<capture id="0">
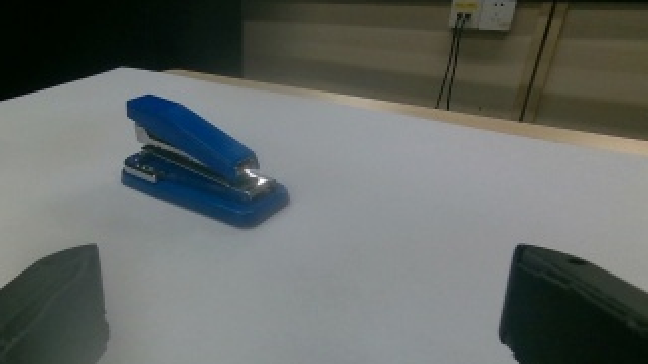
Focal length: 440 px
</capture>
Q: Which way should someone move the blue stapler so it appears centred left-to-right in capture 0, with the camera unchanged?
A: right
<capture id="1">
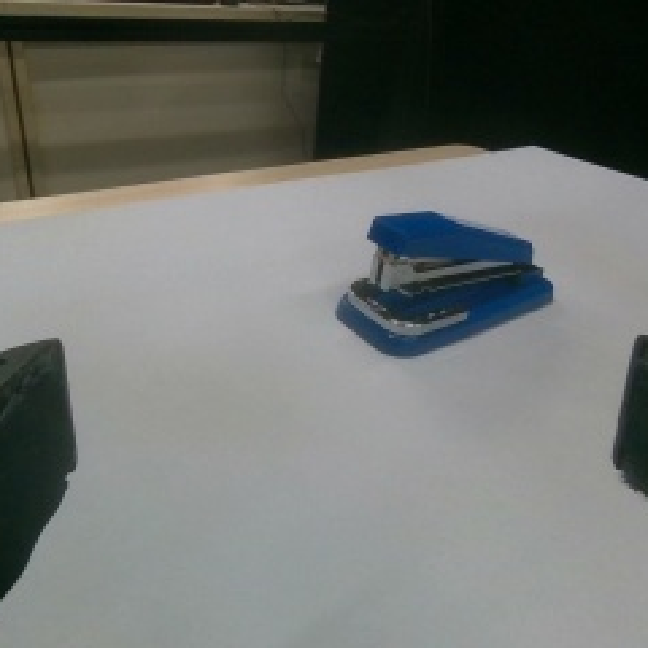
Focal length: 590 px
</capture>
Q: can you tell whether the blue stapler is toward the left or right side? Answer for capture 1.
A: right
